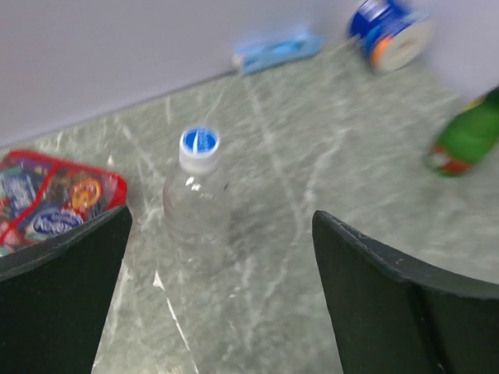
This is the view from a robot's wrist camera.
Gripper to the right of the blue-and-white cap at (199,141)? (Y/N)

Y

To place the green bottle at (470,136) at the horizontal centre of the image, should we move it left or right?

left

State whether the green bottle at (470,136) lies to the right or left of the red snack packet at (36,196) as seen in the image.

right

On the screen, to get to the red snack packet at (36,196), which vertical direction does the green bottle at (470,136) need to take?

down

